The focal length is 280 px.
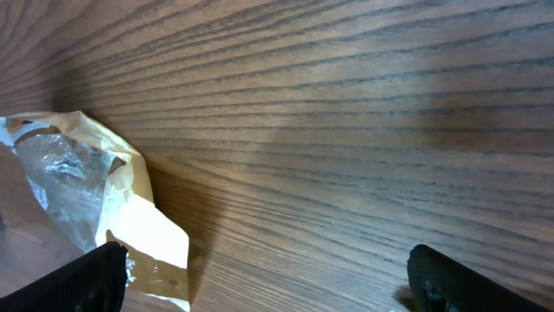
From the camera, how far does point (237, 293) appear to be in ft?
0.721

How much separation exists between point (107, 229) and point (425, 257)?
21.8 cm

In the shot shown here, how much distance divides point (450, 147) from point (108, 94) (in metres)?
0.233

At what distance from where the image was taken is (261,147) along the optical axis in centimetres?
16.6

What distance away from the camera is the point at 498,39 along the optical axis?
0.336ft

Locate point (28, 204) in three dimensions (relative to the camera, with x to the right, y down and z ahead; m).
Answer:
(-0.331, 0.068, 0.373)

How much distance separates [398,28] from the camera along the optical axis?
11.6 cm

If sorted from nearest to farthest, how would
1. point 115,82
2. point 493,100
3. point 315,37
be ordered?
1. point 493,100
2. point 315,37
3. point 115,82

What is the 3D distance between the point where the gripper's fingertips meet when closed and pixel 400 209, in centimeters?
7.7

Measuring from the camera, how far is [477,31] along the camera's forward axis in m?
0.104

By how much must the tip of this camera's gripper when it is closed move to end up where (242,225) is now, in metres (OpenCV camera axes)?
(-0.022, 0.014, 0.099)

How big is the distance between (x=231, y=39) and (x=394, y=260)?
14.8cm

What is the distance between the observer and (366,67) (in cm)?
12.6

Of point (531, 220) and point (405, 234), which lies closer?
point (531, 220)

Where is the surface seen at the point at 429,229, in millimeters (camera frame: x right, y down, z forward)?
(75, 36, 135)

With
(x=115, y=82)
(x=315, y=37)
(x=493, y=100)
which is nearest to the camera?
(x=493, y=100)

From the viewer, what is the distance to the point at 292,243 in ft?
0.583

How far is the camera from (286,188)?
0.167m

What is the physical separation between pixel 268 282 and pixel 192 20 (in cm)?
17.8

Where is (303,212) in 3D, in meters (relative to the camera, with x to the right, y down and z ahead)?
(0.017, 0.034, 0.167)

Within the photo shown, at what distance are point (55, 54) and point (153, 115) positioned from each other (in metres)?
0.118

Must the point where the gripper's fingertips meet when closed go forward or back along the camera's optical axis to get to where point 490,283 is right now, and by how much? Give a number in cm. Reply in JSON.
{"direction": "back", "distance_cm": 2.8}

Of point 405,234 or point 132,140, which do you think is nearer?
point 405,234

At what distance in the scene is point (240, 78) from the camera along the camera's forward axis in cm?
15.9

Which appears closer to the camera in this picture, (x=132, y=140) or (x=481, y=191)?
(x=481, y=191)

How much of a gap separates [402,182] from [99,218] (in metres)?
0.223

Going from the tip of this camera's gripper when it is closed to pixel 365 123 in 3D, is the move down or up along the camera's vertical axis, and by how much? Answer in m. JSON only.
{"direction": "up", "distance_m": 0.050}
